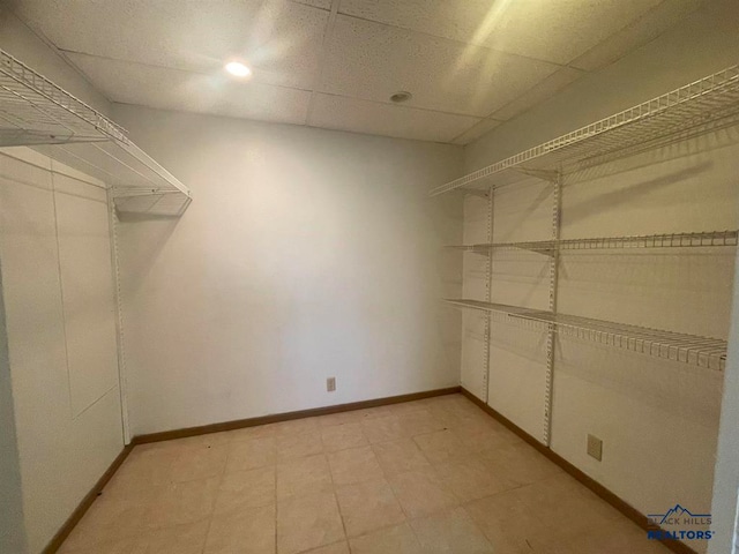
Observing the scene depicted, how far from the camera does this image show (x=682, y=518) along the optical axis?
4.17 ft

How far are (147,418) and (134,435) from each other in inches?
5.3

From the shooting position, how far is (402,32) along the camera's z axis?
1280 mm

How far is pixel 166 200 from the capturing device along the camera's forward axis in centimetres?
202

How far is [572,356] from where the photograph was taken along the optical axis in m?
1.74

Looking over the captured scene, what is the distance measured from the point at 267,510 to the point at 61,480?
0.97 metres

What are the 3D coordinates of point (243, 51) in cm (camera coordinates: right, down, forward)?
(-61, -109, 140)

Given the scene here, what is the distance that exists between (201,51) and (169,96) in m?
0.60

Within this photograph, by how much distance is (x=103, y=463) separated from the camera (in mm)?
1711

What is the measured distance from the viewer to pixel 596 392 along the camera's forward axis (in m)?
1.61

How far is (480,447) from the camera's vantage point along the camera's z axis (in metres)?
2.03

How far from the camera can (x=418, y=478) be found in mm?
1748

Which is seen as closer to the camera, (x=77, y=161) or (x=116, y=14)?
(x=116, y=14)

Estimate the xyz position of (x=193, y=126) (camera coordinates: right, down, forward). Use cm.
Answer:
(-123, -105, 203)

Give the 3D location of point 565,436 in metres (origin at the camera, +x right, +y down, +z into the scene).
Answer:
(1.21, 0.99, 1.80)

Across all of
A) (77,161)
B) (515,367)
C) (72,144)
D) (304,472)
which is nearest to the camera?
(72,144)

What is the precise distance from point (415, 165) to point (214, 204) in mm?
1647

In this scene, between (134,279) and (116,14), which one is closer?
(116,14)

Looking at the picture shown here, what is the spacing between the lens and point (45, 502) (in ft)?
4.19

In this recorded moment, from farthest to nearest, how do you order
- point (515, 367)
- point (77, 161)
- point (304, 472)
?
point (515, 367) > point (304, 472) > point (77, 161)

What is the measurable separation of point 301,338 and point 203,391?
792 mm

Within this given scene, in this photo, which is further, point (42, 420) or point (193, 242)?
point (193, 242)

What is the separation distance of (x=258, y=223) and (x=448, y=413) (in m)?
2.18
